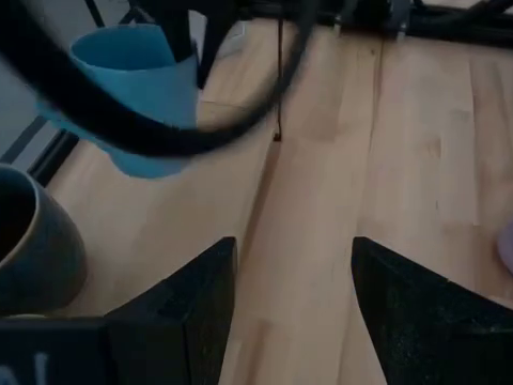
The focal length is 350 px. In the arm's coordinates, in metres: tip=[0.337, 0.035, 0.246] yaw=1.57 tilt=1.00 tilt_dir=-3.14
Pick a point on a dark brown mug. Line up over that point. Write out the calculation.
Dark brown mug: pixel (13, 258)
Spot straight below the gripper: below the picture
Error right in the picture ≈ -0.171 m
Error up in the picture ≈ 0.048 m
Picture right, in the arm's axes = (cos(yaw), sin(yaw)) = (cos(1.57), sin(1.57)) = (0.001, 1.000)
Picture up, in the arm's axes = (-sin(yaw), cos(yaw)) = (-1.000, 0.001)
Move = error right × picture right + error up × picture up = -0.171 × (0.001, 1.000) + 0.048 × (-1.000, 0.001) = (-0.048, -0.171) m
Goal = tip + move = (0.337, 0.035) + (-0.048, -0.171) = (0.289, -0.136) m
Length of the move = √((-0.048)² + (-0.171)²) = 0.178 m
Already lined up (within 0.02 m)? 0.178 ≥ 0.02, so no
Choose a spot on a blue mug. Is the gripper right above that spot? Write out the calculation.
Blue mug: pixel (122, 55)
Spot straight below the gripper: below the picture
Error right in the picture ≈ -0.125 m
Error up in the picture ≈ 0.202 m
Picture right, in the arm's axes = (cos(yaw), sin(yaw)) = (cos(1.57), sin(1.57)) = (0.001, 1.000)
Picture up, in the arm's axes = (-sin(yaw), cos(yaw)) = (-1.000, 0.001)
Move = error right × picture right + error up × picture up = -0.125 × (0.001, 1.000) + 0.202 × (-1.000, 0.001) = (-0.202, -0.125) m
Goal = tip + move = (0.337, 0.035) + (-0.202, -0.125) = (0.135, -0.090) m
Length of the move = √((-0.202)² + (-0.125)²) = 0.238 m
Lined up (within 0.02 m)? 0.238 ≥ 0.02, so no
